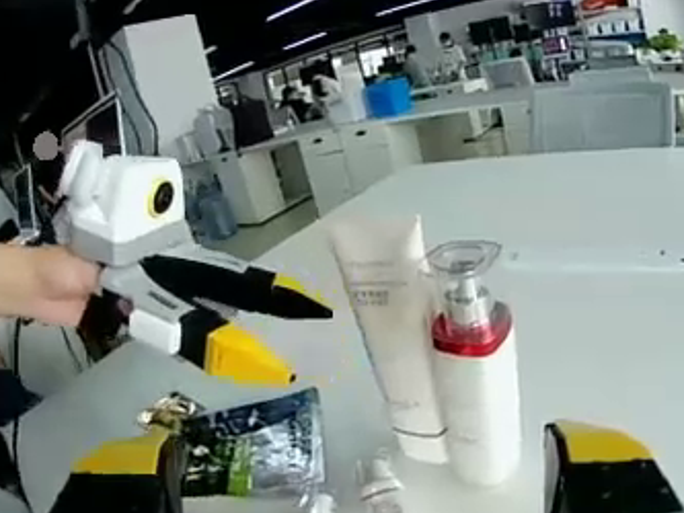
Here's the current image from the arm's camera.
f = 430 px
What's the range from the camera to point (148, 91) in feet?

12.9

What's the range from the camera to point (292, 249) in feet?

2.7

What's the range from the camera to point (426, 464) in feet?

0.9

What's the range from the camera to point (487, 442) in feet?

0.8

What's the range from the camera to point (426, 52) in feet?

16.2

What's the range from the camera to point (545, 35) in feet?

13.2

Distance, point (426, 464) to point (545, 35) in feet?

16.6

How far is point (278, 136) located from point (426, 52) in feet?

8.4

